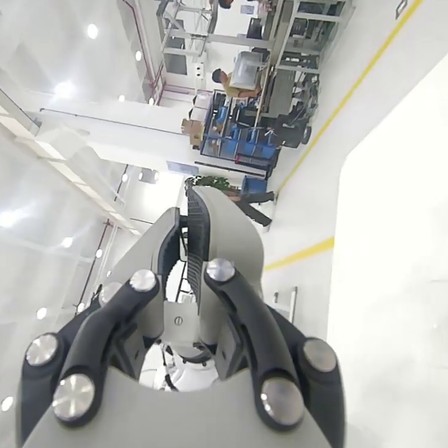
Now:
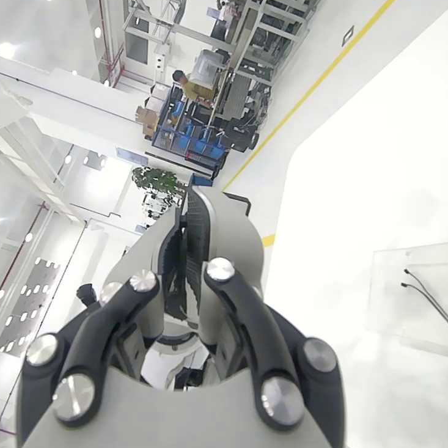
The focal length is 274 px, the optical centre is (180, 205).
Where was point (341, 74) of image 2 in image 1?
[400, 49]
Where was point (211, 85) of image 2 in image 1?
[253, 86]
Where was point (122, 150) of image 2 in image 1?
[172, 163]
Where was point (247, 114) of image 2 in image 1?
[296, 107]
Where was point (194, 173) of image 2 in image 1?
[246, 176]
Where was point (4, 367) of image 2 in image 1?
hidden
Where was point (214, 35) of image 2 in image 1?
[250, 35]
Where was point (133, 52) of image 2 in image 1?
[173, 66]
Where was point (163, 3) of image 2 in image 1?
[196, 17]
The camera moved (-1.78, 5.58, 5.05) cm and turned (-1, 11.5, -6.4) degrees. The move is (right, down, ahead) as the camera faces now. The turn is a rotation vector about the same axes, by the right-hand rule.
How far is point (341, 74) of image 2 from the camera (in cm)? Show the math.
Same point in image 1: (400, 49)
Lens distortion: small
With the camera's turn undone = (400, 49) rotated by (1, -11.5, 6.4) degrees = (336, 83)
Shift in y = 83 − 74 = 9 px, too small to triangulate
Depth ≈ 217.3 cm
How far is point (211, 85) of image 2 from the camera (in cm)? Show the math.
Same point in image 1: (253, 86)
Lens distortion: small
With the camera's turn undone = (253, 86) rotated by (1, -11.5, 6.4) degrees = (209, 90)
Shift in y = 90 − 85 = 5 px, too small to triangulate
Depth ≈ 438.1 cm
